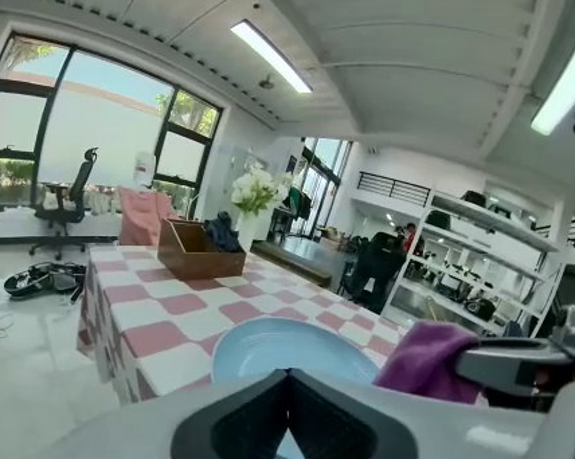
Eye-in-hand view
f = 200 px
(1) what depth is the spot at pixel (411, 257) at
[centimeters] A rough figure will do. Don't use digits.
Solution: two hundred twenty-two centimetres
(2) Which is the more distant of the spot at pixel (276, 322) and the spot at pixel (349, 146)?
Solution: the spot at pixel (349, 146)
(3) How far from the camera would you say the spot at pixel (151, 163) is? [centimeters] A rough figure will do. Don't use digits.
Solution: two hundred forty-five centimetres
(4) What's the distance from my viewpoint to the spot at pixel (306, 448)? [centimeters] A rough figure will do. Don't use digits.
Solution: six centimetres
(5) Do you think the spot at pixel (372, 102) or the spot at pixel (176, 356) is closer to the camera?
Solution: the spot at pixel (176, 356)
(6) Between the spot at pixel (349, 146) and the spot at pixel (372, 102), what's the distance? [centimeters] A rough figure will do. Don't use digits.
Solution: three hundred twenty-three centimetres
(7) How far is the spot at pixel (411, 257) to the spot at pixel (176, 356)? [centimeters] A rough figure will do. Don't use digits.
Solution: two hundred sixty centimetres
